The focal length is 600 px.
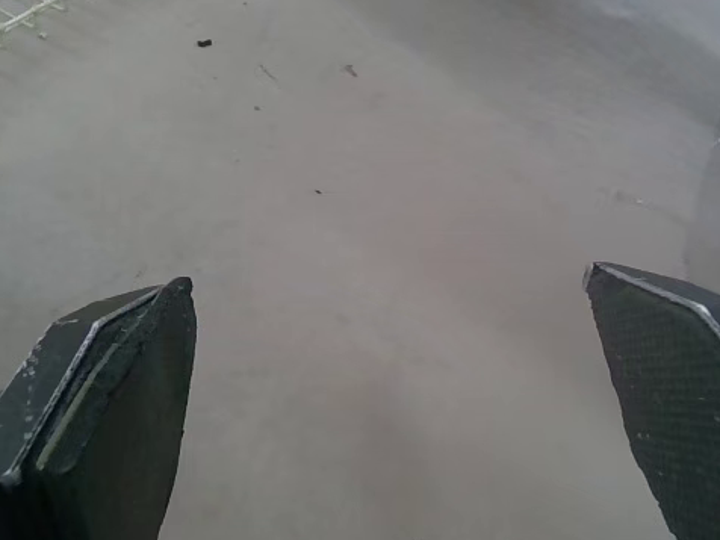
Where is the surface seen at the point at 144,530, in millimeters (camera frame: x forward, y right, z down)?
(73, -27, 32)

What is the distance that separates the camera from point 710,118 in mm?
304

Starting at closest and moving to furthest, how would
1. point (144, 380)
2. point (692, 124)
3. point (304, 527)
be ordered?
point (144, 380), point (304, 527), point (692, 124)

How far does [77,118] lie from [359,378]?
12.0cm

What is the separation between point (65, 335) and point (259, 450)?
77 millimetres

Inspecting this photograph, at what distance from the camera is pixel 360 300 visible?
0.173 metres

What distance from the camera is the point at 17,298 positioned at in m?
0.141

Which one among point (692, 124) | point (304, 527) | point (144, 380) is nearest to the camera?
point (144, 380)

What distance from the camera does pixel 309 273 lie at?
174 millimetres

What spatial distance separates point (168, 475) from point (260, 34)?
0.200 meters

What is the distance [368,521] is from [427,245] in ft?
0.291

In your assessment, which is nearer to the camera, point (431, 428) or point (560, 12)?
point (431, 428)

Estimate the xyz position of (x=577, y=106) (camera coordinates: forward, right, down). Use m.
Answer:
(0.276, 0.098, -0.075)

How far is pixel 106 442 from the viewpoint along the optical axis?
63 mm

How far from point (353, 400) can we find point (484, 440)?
35 millimetres

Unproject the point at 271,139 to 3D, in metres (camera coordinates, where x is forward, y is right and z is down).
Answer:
(0.204, -0.030, -0.045)

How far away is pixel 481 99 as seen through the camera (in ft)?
0.843

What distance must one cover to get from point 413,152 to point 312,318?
3.41 inches

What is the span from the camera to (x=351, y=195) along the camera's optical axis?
0.198 meters

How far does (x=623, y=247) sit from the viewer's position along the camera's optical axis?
224 mm

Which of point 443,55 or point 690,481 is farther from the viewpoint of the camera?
point 443,55

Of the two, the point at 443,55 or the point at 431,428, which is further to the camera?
the point at 443,55

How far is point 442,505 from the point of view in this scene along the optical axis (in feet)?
0.464
